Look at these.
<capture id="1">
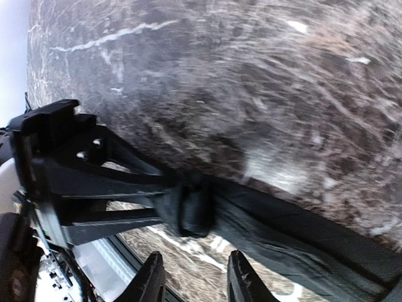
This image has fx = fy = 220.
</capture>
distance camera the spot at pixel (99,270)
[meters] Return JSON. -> {"answer_m": 0.398}
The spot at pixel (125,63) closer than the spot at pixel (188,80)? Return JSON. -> {"answer": false}
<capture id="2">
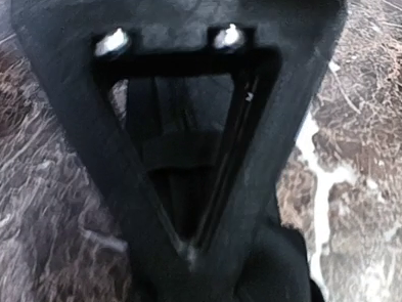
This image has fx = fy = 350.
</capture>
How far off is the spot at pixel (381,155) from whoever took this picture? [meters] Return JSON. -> {"answer_m": 0.141}
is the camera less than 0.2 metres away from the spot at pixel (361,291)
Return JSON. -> {"answer": true}
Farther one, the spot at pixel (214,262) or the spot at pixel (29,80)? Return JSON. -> {"answer": "spot at pixel (29,80)"}
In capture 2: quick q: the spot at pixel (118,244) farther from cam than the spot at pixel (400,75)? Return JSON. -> {"answer": false}
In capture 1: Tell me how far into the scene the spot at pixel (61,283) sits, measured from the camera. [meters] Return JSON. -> {"answer_m": 2.248}
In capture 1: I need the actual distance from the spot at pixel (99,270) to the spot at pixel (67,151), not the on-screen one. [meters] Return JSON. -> {"answer_m": 0.416}
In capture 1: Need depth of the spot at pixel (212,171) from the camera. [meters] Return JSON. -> {"answer_m": 0.127}
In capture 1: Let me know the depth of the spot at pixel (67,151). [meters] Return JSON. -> {"answer_m": 0.109}
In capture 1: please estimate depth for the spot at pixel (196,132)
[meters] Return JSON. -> {"answer_m": 0.126}
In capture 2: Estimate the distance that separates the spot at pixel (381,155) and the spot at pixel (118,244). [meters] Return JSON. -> {"answer_m": 0.116}
